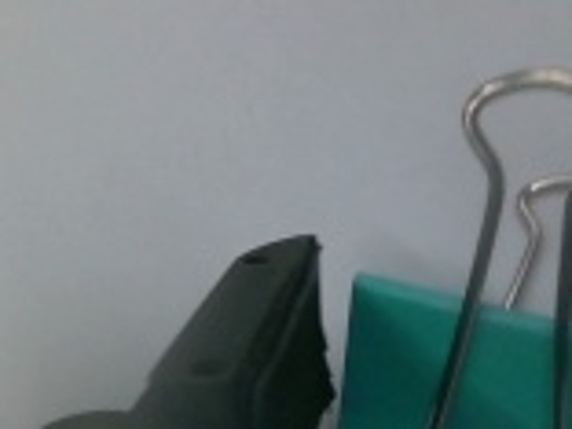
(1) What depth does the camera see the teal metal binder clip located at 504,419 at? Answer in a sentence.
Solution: In this image, the depth of the teal metal binder clip located at 504,419 is roughly 9.2 centimetres.
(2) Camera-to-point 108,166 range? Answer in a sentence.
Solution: Looking through the camera, point 108,166 is about 15.2 centimetres away.
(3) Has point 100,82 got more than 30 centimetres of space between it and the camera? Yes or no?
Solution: No
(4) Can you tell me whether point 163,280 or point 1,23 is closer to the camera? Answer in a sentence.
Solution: Checking point 163,280 against point 1,23, the one with less depth is point 163,280.
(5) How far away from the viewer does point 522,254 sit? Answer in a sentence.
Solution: The depth at point 522,254 is 11.9 centimetres.
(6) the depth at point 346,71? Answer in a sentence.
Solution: Looking through the camera, point 346,71 is about 14.9 centimetres away.
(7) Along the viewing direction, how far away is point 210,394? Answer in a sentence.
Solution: As far as I can tell, point 210,394 is 6.9 centimetres from the camera.
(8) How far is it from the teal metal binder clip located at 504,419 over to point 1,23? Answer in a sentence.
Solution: Measured point to point, the teal metal binder clip located at 504,419 and point 1,23 are 13.9 centimetres apart.
